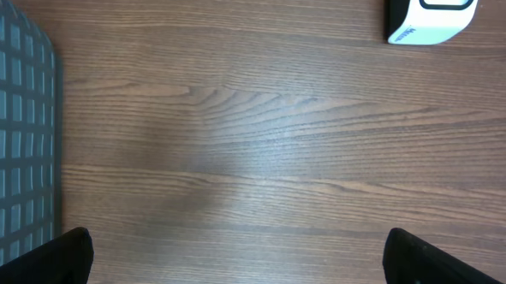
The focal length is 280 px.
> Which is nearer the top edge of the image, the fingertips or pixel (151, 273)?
The fingertips.
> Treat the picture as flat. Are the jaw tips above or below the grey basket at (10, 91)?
Below.
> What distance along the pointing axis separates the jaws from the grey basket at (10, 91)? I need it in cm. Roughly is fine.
19 cm.
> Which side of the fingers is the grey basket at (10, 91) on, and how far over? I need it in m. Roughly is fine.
Left by 0.21 m.
